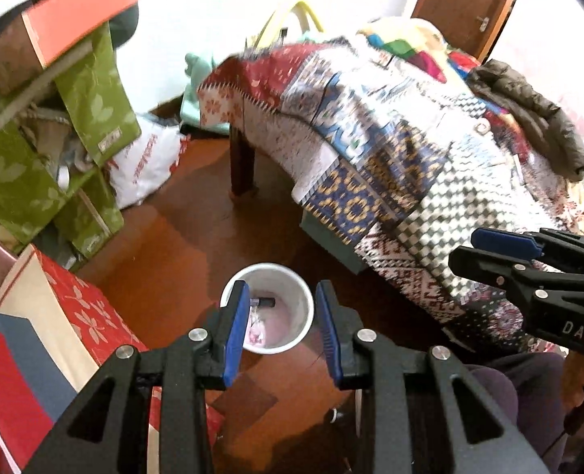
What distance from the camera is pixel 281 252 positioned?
740 millimetres

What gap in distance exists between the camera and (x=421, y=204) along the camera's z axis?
14.22 inches

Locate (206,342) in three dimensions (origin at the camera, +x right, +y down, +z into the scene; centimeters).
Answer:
(-2.9, 3.6, 7.6)

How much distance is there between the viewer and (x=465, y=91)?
59.1cm

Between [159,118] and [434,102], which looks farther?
[159,118]

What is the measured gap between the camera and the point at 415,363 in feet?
0.229

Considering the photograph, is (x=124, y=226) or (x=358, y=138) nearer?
(x=358, y=138)

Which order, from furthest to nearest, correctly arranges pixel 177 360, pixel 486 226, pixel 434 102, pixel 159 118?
1. pixel 159 118
2. pixel 434 102
3. pixel 486 226
4. pixel 177 360

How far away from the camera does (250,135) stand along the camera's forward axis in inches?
19.50

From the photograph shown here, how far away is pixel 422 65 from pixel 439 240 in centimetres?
65.6

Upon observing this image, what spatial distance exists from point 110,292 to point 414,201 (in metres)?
0.800

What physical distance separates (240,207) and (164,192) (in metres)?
0.277

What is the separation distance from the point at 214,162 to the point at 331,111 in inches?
24.22

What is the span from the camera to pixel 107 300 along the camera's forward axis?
54.8 cm

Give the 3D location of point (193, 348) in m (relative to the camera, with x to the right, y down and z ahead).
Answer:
(-0.032, 0.037, 0.071)

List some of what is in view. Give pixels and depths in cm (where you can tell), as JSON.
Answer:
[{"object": "white cup-shaped bin", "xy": [299, 289], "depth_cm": 52.0}, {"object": "patchwork quilt", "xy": [386, 159], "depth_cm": 36.7}, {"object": "dark jacket", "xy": [528, 106]}, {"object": "red flower-print bag", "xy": [85, 313], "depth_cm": 34.4}]

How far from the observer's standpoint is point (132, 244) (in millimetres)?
666

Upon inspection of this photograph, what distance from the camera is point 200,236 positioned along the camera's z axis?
719 mm
